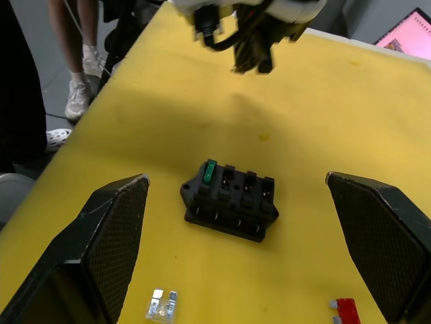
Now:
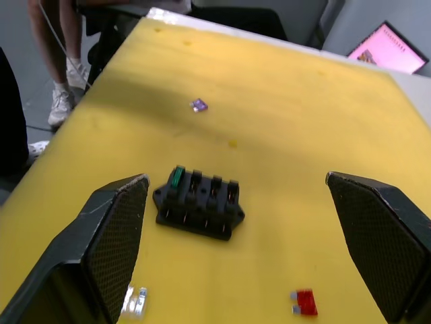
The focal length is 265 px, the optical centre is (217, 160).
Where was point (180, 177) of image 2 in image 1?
[213, 172]
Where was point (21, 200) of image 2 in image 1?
[46, 192]
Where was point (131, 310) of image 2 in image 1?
[162, 314]
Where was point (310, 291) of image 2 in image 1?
[352, 301]
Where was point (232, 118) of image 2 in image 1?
[261, 109]
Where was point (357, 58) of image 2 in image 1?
[385, 47]
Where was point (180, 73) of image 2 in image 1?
[205, 61]
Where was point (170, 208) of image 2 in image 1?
[200, 204]
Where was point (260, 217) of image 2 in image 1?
[295, 216]
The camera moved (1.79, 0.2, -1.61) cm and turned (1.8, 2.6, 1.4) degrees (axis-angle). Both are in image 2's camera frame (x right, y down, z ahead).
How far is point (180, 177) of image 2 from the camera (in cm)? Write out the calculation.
Match in image 1: (213, 172)
Lens distortion: small
Corrected for the turn = (213, 172) rotated by (-1.8, -2.6, -1.4) degrees = (201, 181)
Disparity in x = 201 − 180 = 21 px
Pixels from centre = 201 − 217 = -16 px
Depth = (focal length × move right − pixels from centre × move ahead) ÷ disparity = (265 × 1.79 − (-16) × (-1.61)) ÷ 21 = (474.35 − 25.76) ÷ 21 = 448.59 ÷ 21 = 21.4 cm
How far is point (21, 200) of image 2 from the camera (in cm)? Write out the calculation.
Match in image 1: (46, 192)
Lens distortion: small
Corrected for the turn = (46, 192) rotated by (-1.8, -2.6, -1.4) degrees = (29, 206)
Disparity in x = 29 − 21 = 8 px, too small to triangulate
Depth by eye ≈ 20.9 cm
